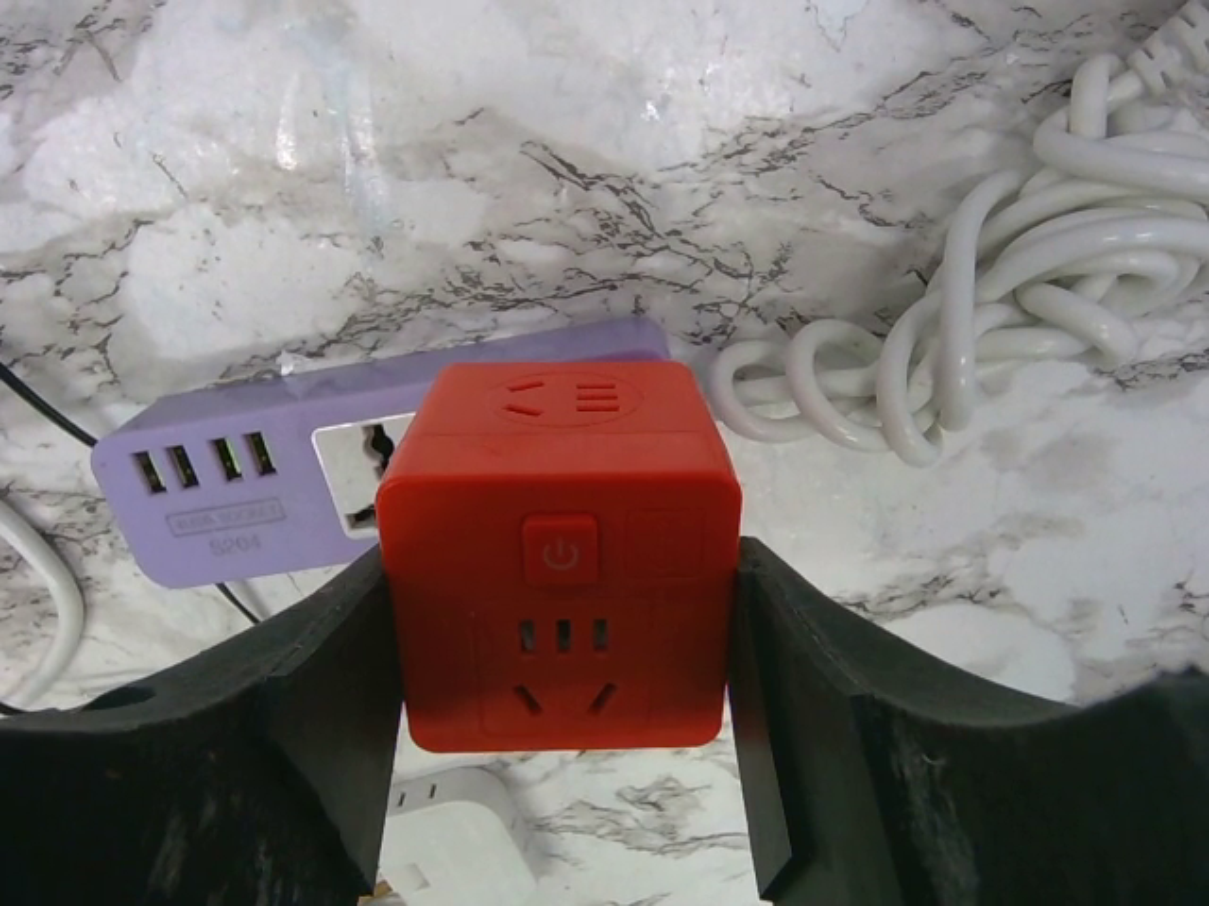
To grasp the red plastic cube socket, the gripper must open about 0.057 meters.
The distance between the camera and the purple power strip comes out to 0.205 meters.
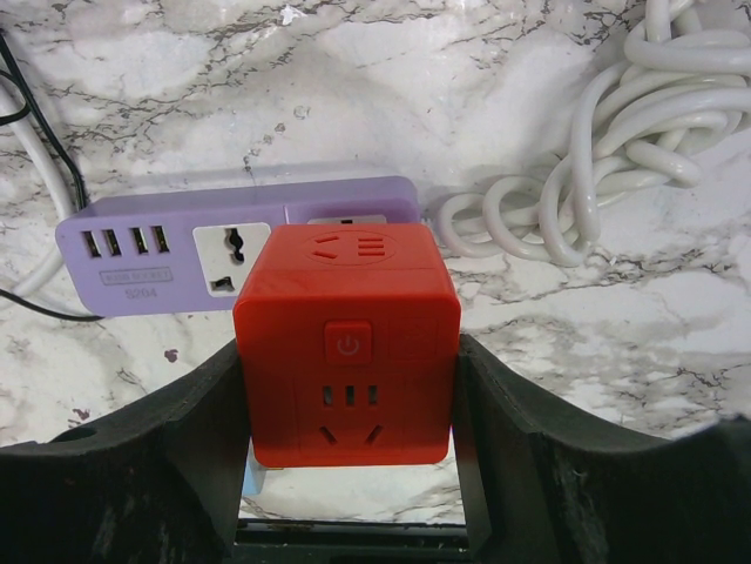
The distance between the camera and the purple power strip comes out to 0.202 meters.
